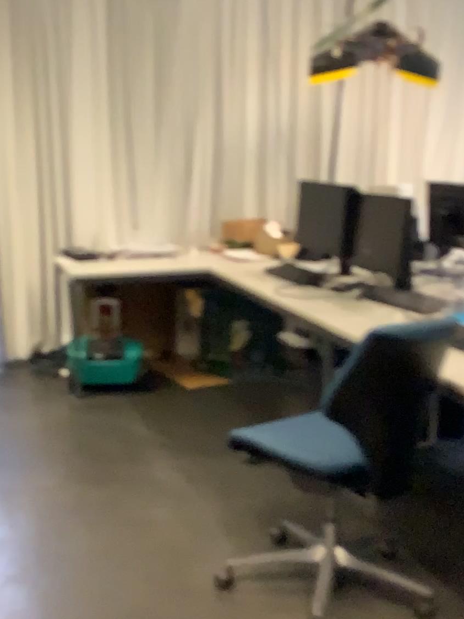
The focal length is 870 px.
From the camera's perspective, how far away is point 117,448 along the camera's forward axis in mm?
4144

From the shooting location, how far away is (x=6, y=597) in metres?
2.77

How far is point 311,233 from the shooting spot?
4831mm

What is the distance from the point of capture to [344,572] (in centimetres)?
284

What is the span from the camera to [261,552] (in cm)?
314

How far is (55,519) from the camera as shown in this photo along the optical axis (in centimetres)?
335

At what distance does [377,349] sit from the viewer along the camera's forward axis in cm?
242

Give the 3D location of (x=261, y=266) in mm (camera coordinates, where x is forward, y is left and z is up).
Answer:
(4771, -161, 232)

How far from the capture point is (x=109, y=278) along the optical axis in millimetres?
4924

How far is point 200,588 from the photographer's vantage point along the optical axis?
287 centimetres
